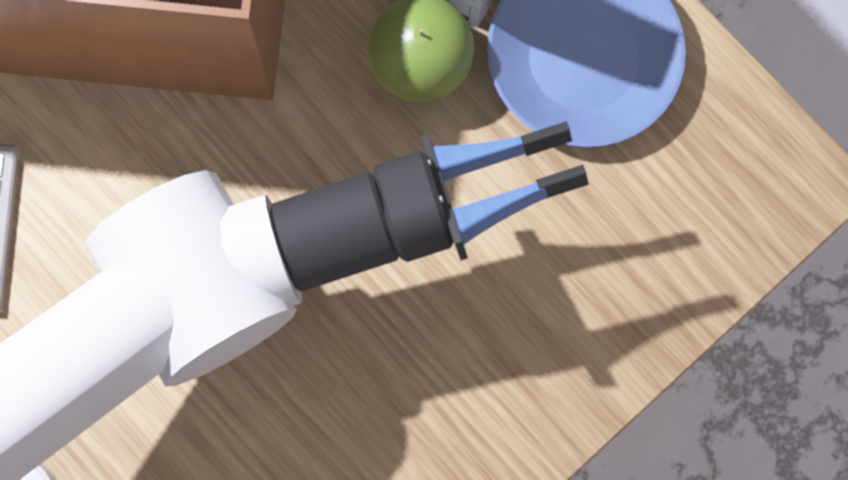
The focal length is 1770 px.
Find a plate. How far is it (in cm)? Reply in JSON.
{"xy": [587, 64], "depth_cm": 140.9}
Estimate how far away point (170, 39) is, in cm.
126.0
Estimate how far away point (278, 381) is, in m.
1.367
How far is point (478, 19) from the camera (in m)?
1.395
